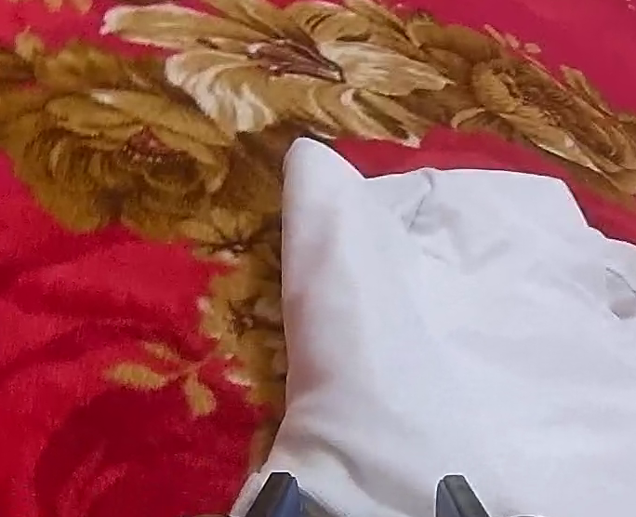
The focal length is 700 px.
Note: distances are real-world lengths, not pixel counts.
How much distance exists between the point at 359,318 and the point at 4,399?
11.9cm

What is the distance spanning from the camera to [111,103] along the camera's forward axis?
0.322 m

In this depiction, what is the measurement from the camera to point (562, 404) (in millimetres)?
251

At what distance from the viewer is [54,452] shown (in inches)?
7.80

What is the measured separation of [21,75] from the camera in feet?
1.038

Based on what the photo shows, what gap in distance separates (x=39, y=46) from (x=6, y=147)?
90 millimetres

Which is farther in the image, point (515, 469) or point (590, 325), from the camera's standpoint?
point (590, 325)

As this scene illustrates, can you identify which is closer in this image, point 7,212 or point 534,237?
point 7,212

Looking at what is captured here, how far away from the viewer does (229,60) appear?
386 millimetres

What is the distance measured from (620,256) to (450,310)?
0.379 ft

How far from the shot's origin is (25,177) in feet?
0.892

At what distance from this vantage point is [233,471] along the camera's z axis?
21.5cm

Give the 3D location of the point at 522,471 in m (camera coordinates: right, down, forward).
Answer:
(0.069, 0.072, 0.219)

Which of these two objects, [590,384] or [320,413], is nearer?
[320,413]

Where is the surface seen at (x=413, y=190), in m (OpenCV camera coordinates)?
(0.043, -0.031, 0.310)

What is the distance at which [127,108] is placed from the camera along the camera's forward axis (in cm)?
32.4

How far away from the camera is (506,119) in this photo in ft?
1.463

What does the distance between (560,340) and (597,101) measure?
330 millimetres

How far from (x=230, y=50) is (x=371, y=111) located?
0.298 ft

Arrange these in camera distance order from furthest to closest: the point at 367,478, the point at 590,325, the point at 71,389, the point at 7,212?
the point at 590,325 > the point at 7,212 > the point at 71,389 > the point at 367,478

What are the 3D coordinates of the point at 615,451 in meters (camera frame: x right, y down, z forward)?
(0.113, 0.072, 0.239)

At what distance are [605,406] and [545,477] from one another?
0.186 ft

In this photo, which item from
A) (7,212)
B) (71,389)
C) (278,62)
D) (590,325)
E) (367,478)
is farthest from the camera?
(278,62)
